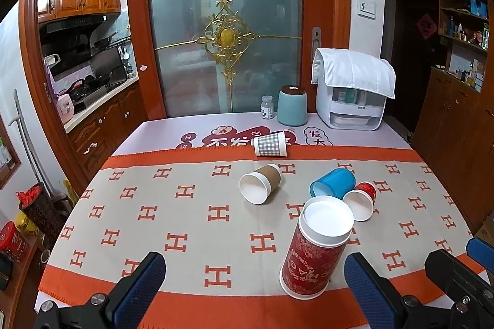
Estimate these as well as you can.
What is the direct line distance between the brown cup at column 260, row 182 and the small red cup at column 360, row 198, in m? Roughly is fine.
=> Estimated: 0.22 metres.
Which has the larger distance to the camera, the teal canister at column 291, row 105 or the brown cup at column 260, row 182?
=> I think the teal canister.
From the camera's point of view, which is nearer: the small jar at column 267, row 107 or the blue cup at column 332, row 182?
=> It's the blue cup.
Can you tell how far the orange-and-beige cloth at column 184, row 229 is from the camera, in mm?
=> Roughly 440 millimetres from the viewpoint.
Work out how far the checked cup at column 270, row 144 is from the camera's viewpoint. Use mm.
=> That's 580 millimetres.
